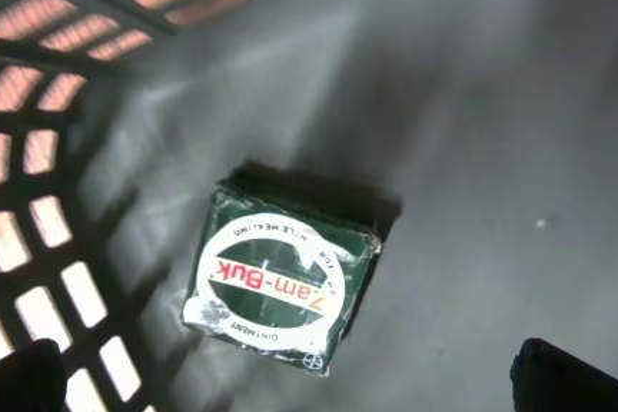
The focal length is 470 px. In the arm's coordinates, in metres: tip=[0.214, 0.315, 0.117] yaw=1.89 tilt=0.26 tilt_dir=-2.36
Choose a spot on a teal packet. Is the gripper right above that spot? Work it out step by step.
Teal packet: at (285, 253)
Spot straight below the gripper: (305, 249)
Gap right in the image ≈ -0.007 m
Gap up in the image ≈ -0.002 m
Image right, in the arm's axes = (cos(yaw), sin(yaw)) = (cos(1.89), sin(1.89)) = (-0.314, 0.949)
Image up, in the arm's axes = (-sin(yaw), cos(yaw)) = (-0.949, -0.314)
Move = gap right × image right + gap up × image up = -0.007 × (-0.314, 0.949) + (-0.002) × (-0.949, -0.314) = (0.004, -0.006) m
New position = tip + move = (0.214, 0.315) + (0.004, -0.006) = (0.218, 0.309) m
Length of the move = √(0.004² + (-0.006)²) = 0.007 m
Lined up (within 0.02 m)? 0.007 < 0.02, so yes
